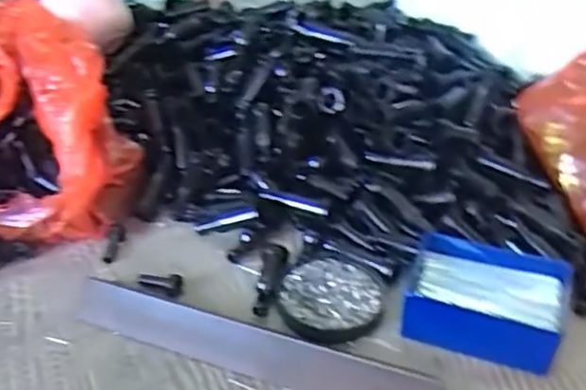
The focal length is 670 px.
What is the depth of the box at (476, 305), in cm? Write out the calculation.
Opposite edges: (409, 281), (564, 322)
Real size: about 11.8 cm
Size in pixels = sqrt((564 - 409)^2 + (322 - 281)^2) = 160 px
Distance from the camera = focal length * real size / size in pixels = 670 * 11.8 / 160 = 49.4 cm
